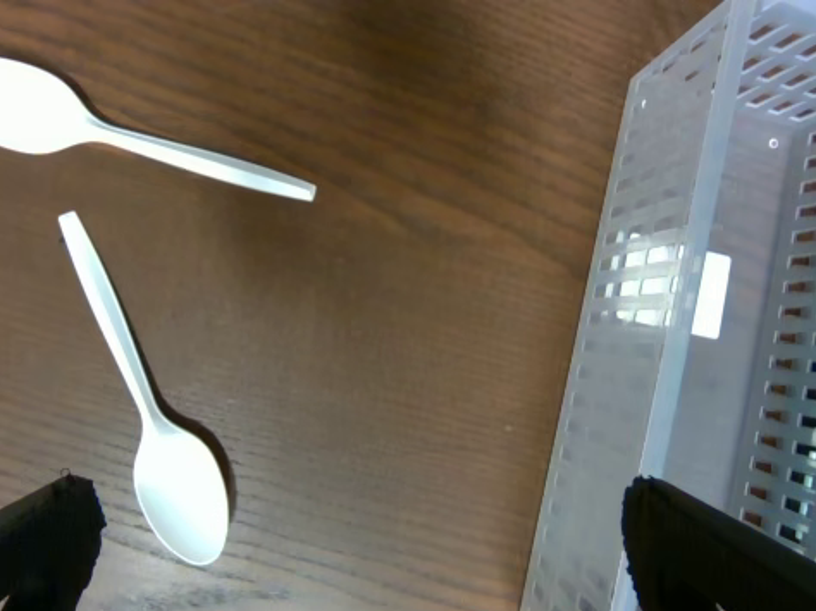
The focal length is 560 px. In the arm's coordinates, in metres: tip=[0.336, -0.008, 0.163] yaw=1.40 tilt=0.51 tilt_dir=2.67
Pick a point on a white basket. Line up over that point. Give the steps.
White basket: pixel (735, 393)
Going straight down, the gripper lands at: (291, 392)
Offset right in the image ≈ 0.239 m
Offset up in the image ≈ -0.001 m
Image right, in the arm's axes = (cos(yaw), sin(yaw)) = (cos(1.40), sin(1.40)) = (0.170, 0.985)
Image up, in the arm's axes = (-sin(yaw), cos(yaw)) = (-0.985, 0.170)
Move = offset right · image right + offset up · image up = 0.239 · (0.170, 0.985) + (-0.001) · (-0.985, 0.170) = (0.042, 0.235) m
New position = tip + move = (0.336, -0.008) + (0.042, 0.235) = (0.378, 0.227) m
Distance to move = √(0.042² + 0.235²) = 0.239 m
Already lined up (within 0.02 m)? 0.239 ≥ 0.02, so no
